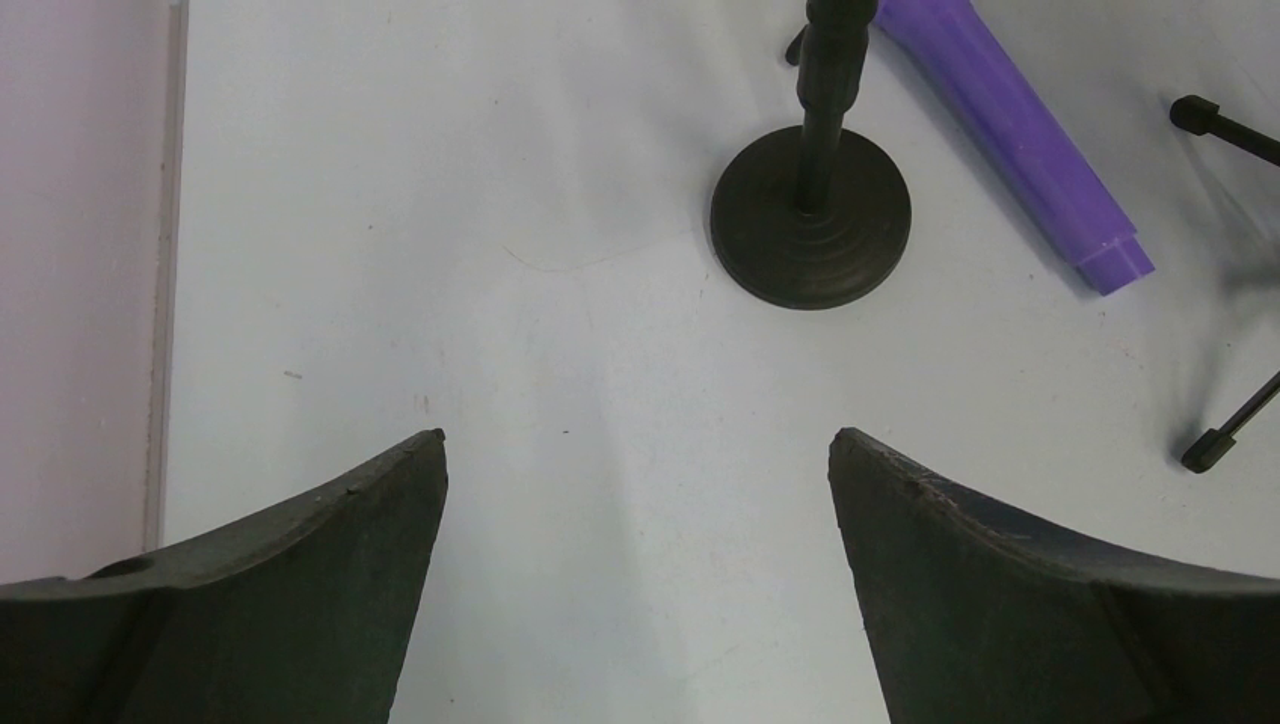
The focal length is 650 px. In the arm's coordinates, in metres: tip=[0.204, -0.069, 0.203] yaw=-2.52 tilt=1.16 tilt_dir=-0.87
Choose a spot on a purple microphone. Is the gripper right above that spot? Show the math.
Purple microphone: pixel (1027, 139)
Going straight down, the gripper lands at: (708, 505)
Offset right in the image ≈ 0.171 m
Offset up in the image ≈ 0.179 m
Image right, in the arm's axes = (cos(yaw), sin(yaw)) = (cos(-2.52), sin(-2.52)) = (-0.813, -0.582)
Image up, in the arm's axes = (-sin(yaw), cos(yaw)) = (0.582, -0.813)
Move = offset right × image right + offset up × image up = 0.171 × (-0.813, -0.582) + 0.179 × (0.582, -0.813) = (-0.035, -0.245) m
Goal = tip + move = (0.204, -0.069) + (-0.035, -0.245) = (0.169, -0.314) m
Distance to move = √((-0.035)² + (-0.245)²) = 0.247 m
Lined up (within 0.02 m)? 0.247 ≥ 0.02, so no
